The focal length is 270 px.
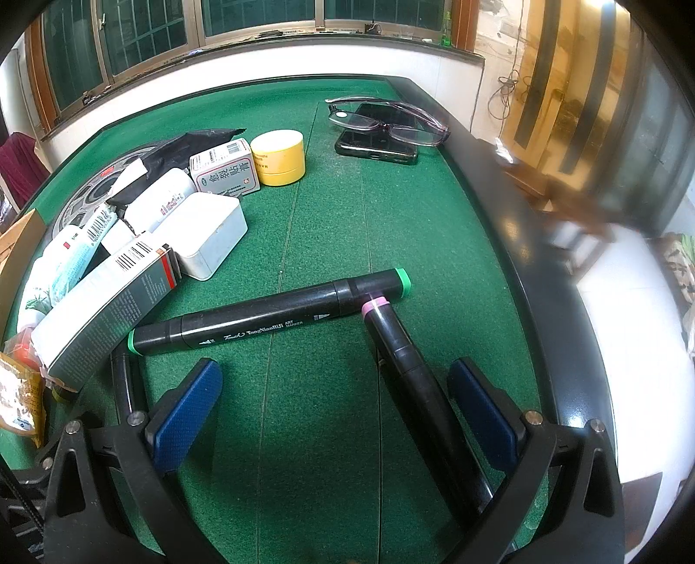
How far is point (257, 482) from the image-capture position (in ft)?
0.305

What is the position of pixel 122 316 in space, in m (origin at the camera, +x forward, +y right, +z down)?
(0.109, -0.113, 0.016)

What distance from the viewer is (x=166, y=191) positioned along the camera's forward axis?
0.149m

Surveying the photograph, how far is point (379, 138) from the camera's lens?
0.811 ft

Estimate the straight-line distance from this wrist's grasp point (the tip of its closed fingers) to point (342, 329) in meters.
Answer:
0.017

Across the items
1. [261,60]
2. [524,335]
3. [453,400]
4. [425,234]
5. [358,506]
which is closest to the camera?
[358,506]

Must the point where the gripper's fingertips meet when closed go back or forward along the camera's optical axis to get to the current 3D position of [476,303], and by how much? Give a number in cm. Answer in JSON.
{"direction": "forward", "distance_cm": 2.2}

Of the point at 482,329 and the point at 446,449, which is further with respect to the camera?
the point at 482,329

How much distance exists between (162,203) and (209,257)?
0.056m

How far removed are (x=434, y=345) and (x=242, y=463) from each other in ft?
0.374

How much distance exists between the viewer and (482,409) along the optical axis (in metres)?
0.079

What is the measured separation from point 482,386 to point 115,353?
0.578ft

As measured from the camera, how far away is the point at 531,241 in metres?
0.165

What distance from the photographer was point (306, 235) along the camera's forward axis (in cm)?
18.0

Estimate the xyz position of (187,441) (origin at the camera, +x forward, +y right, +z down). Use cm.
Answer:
(7.2, -5.2, 5.5)

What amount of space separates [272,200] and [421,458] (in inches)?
7.86

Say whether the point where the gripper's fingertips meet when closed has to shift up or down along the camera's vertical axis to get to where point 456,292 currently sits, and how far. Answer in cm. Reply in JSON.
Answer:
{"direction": "up", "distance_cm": 3.2}

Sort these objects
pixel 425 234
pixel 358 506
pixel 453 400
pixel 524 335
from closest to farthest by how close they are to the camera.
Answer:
pixel 358 506
pixel 453 400
pixel 524 335
pixel 425 234

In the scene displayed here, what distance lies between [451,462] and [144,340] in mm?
158

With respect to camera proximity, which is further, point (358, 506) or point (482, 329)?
point (482, 329)

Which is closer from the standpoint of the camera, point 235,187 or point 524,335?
point 524,335

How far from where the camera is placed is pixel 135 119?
45.5cm

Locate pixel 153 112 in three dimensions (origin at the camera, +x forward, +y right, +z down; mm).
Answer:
(460, -465, -447)

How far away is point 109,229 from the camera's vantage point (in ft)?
0.439

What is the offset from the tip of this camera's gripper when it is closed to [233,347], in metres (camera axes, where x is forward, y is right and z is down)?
(0.001, -0.054, -0.005)

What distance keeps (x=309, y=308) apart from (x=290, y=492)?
0.292 ft

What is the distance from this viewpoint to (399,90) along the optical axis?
0.405m
